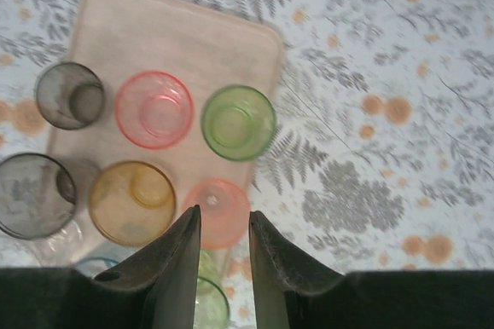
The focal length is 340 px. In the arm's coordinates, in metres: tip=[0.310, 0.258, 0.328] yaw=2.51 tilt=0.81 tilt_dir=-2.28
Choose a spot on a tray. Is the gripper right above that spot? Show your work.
Tray: at (133, 29)
Spot straight below the gripper: (210, 174)
Error right in the picture ≈ -0.101 m
Error up in the picture ≈ 0.190 m
Picture right, in the arm's axes = (cos(yaw), sin(yaw)) = (cos(2.51), sin(2.51)) = (-0.807, 0.590)
Picture up, in the arm's axes = (-sin(yaw), cos(yaw)) = (-0.590, -0.807)
Move = error right × picture right + error up × picture up = -0.101 × (-0.807, 0.590) + 0.190 × (-0.590, -0.807) = (-0.031, -0.213) m
New position = tip + move = (0.310, 0.258) + (-0.031, -0.213) = (0.279, 0.045) m
Length of the move = √((-0.031)² + (-0.213)²) = 0.215 m
Lined up (within 0.02 m)? 0.215 ≥ 0.02, so no
